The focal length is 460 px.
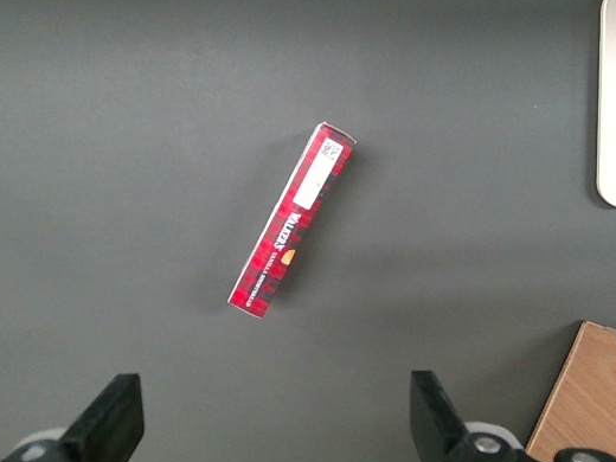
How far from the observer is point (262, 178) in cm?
55.2

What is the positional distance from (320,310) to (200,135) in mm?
260

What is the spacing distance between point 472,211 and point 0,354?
621 millimetres

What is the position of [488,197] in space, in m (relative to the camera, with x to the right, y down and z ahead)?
(0.221, -0.041, 0.561)

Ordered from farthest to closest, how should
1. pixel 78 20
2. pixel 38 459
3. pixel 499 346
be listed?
pixel 499 346 → pixel 78 20 → pixel 38 459

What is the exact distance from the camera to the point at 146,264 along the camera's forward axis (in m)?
0.567

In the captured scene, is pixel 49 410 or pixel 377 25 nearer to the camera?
pixel 377 25

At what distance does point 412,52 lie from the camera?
1.748ft

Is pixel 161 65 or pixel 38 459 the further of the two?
pixel 161 65

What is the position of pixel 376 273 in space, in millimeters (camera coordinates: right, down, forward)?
(85, 52, 575)

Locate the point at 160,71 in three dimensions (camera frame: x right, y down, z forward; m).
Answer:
(-0.171, -0.185, 0.530)

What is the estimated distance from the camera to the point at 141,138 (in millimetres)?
542

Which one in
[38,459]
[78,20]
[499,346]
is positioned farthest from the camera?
[499,346]

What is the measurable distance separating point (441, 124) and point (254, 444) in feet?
1.557

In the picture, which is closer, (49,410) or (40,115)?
(40,115)

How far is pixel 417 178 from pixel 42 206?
456 millimetres

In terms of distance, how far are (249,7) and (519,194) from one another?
39.1 centimetres

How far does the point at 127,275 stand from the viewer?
568mm

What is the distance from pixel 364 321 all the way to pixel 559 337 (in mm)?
254

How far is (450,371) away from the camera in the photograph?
0.603m

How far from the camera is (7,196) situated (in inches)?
21.66

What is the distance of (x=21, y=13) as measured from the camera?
516mm

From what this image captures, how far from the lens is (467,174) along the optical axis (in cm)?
55.6
